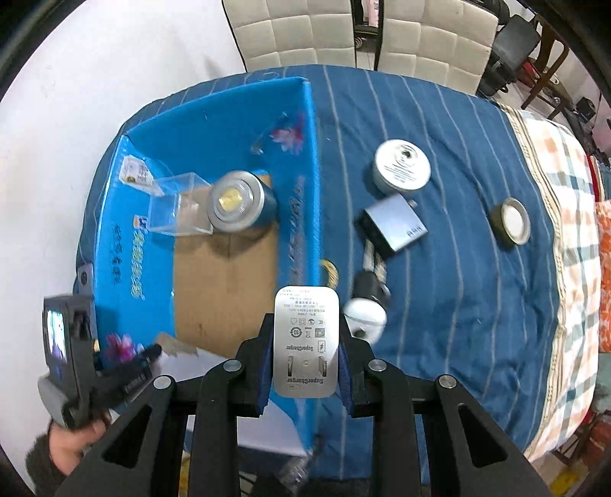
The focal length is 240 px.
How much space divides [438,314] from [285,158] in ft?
0.822

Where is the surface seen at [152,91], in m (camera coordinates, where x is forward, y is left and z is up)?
(0.459, 0.455, 0.496)

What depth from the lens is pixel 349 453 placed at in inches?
9.10

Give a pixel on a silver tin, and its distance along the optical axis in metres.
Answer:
(237, 201), 0.230 metres

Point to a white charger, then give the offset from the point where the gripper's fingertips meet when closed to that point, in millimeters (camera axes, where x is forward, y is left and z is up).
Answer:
(306,340), offset (-33, 0, 1)

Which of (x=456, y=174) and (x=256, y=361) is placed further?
(x=456, y=174)

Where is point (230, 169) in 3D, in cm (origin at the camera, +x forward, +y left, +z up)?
(28.9, 10.0, 11.8)

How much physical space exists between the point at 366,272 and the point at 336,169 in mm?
134

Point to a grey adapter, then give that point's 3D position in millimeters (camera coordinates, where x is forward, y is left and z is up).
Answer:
[395,226], at (238, -98, 33)

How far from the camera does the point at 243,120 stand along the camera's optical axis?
221mm

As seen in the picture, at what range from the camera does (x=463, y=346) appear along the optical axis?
0.226 metres

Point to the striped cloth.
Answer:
[458,161]

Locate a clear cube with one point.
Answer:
(180,207)

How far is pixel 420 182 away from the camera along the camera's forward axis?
9.63 inches

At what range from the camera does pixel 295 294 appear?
0.104m

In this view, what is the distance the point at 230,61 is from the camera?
0.825 meters

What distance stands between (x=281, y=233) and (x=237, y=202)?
6.6 cm

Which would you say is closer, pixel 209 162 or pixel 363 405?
pixel 363 405

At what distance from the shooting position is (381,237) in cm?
24.1

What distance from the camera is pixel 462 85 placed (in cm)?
54.3

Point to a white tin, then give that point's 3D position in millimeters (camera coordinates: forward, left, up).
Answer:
(402, 166), at (250, -117, 108)

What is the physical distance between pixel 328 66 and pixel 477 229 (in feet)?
1.153

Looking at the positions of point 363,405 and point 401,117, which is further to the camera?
point 401,117
